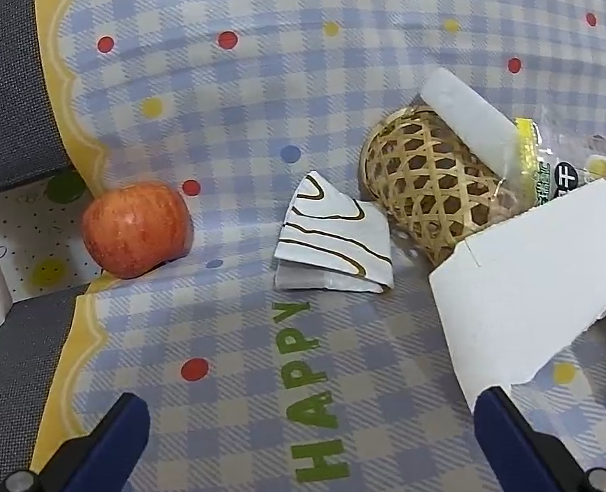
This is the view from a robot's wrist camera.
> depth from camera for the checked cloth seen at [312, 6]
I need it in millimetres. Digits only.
246
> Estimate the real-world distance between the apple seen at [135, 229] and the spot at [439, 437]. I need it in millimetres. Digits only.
223
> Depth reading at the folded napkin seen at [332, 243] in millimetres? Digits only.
245
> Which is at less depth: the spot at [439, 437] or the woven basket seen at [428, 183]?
spot at [439, 437]
